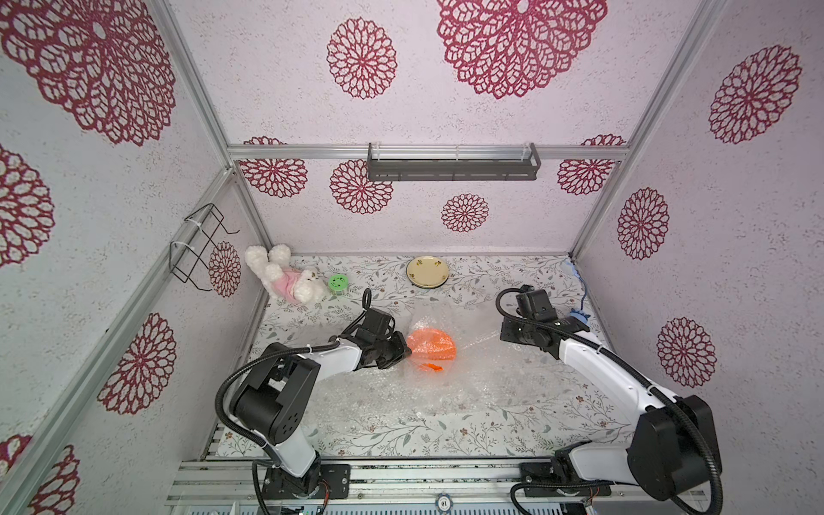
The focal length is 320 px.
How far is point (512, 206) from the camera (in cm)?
112.3
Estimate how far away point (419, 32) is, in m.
0.737
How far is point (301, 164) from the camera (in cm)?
98.6
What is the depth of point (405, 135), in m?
0.925
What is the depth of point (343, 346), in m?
0.650
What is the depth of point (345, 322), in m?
1.039
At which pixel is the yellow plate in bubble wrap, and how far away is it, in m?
(427, 272), 1.160 m
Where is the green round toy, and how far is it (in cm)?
(336, 282), 109.2 cm
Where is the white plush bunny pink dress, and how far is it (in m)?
(297, 286), 1.003 m
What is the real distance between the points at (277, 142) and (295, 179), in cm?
12.5
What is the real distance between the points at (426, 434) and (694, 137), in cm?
97.5
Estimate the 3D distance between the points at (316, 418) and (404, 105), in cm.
86.7
